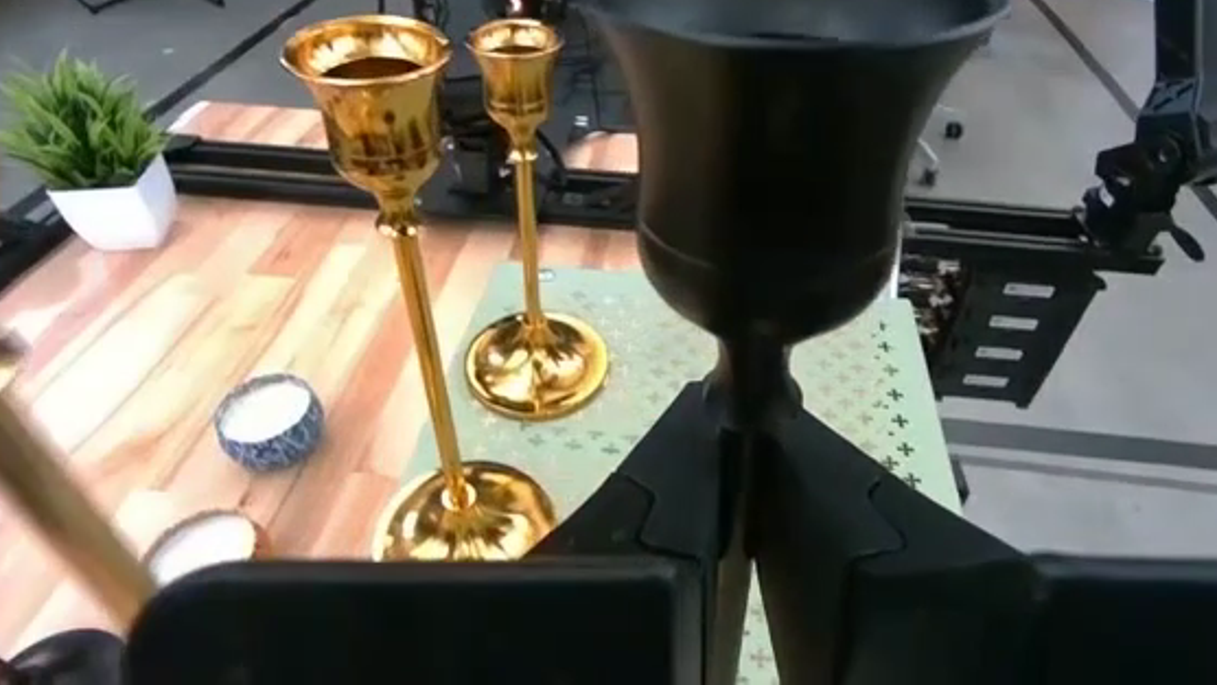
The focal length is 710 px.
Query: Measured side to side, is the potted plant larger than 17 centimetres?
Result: no
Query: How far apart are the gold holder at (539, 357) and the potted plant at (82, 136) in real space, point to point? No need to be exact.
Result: 51 centimetres
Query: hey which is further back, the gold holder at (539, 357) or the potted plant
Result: the potted plant
